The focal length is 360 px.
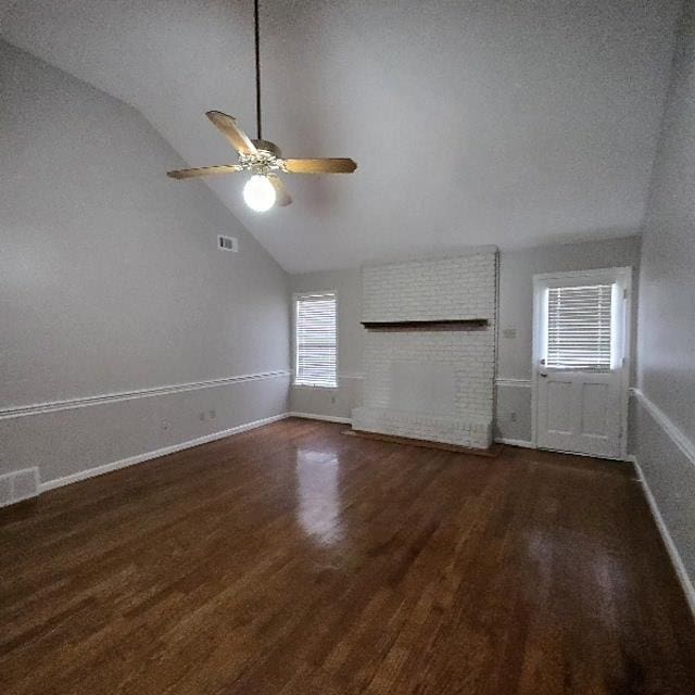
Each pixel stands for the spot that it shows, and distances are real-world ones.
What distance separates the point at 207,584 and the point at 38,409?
7.98ft

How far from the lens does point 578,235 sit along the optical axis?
4.15 metres

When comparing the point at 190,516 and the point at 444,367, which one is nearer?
the point at 190,516

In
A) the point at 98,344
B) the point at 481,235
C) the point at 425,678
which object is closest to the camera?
the point at 425,678

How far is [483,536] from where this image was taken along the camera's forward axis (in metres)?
2.54

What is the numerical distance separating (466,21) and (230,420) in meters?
4.93

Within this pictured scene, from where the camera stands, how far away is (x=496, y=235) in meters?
4.44

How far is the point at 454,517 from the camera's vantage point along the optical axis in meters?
2.81

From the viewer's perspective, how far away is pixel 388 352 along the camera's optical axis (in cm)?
547

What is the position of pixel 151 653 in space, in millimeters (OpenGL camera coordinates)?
(-865, -1350, -1582)

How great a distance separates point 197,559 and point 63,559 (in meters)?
0.86

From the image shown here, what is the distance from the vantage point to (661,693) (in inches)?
55.5

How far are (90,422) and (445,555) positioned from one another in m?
3.51

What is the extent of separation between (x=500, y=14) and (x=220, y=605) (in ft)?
12.7

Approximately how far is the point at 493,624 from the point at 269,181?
9.25ft

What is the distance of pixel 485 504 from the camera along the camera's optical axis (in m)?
3.04

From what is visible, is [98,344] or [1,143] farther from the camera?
[98,344]

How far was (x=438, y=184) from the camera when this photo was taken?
3893 mm

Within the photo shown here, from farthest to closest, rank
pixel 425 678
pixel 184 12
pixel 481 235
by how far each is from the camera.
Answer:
pixel 481 235
pixel 184 12
pixel 425 678

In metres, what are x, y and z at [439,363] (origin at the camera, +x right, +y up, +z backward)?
(1.30, -0.22, -5.07)

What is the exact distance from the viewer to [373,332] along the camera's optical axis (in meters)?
5.59

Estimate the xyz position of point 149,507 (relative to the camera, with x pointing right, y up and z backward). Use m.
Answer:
(-1.66, -1.34, -3.00)
